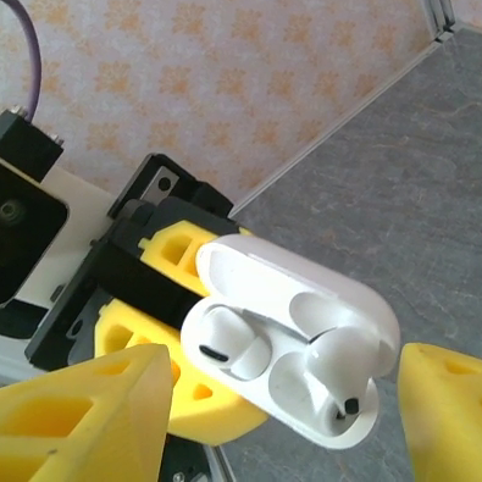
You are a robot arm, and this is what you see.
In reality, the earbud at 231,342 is 1.3 centimetres wide.
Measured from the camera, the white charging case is 12.1 centimetres away.
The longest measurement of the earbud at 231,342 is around 2.2 centimetres.
